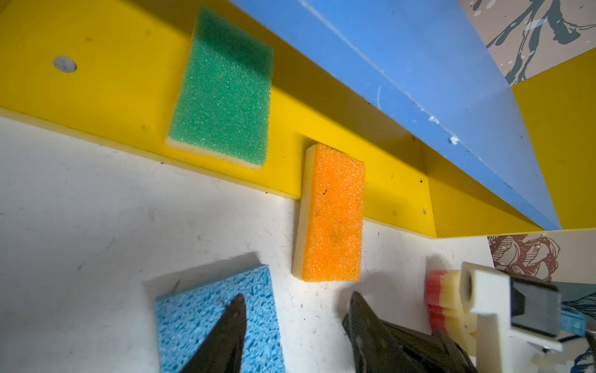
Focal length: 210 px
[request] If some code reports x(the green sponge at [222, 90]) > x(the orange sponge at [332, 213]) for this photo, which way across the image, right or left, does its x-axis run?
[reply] Left.
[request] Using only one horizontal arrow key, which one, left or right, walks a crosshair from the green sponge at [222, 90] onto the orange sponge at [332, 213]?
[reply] Right.
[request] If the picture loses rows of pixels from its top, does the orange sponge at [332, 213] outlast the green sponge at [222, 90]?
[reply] Yes.
